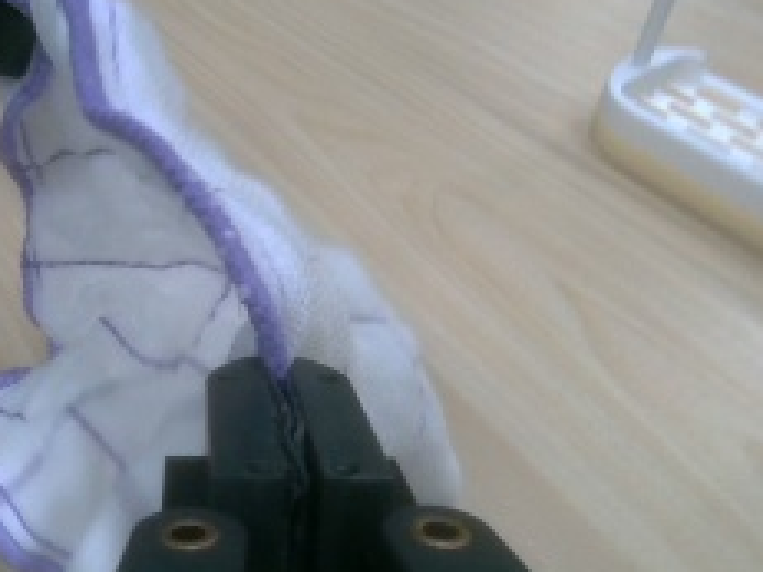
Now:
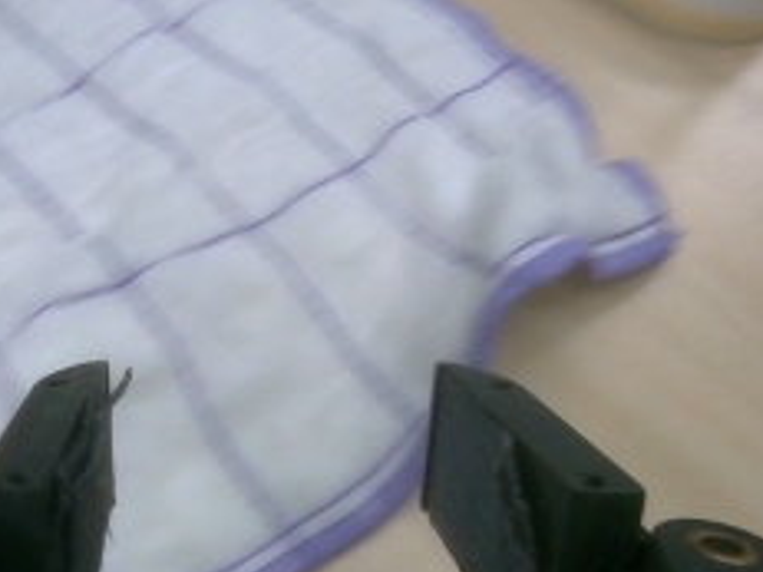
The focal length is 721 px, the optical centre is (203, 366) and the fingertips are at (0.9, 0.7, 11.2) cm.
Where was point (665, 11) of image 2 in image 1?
out of view
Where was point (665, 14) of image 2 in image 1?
out of view
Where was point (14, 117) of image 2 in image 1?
[200, 333]
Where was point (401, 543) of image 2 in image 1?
out of view
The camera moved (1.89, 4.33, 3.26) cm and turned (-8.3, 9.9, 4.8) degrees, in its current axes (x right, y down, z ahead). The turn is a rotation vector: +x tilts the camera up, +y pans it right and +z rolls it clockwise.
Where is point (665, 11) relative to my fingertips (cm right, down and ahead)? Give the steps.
Same point in image 1: out of view, so can't triangulate
Depth by eye ≈ 25.9 cm
Right of the camera ≈ 16.8 cm
Down from the camera ≈ -12.9 cm
From the fingertips = (right, down, depth) - fingertips = (16.8, -12.9, 25.9) - (0.9, 0.7, 11.2) = (15.9, -13.6, 14.7) cm
Between the fingers? no
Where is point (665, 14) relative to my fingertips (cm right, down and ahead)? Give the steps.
Same point in image 1: out of view, so can't triangulate
Depth by eye ≈ 25.9 cm
Right of the camera ≈ 16.8 cm
Down from the camera ≈ -12.8 cm
From the fingertips = (right, down, depth) - fingertips = (16.8, -12.8, 25.9) - (0.9, 0.7, 11.2) = (15.9, -13.5, 14.7) cm
Between the fingers? no
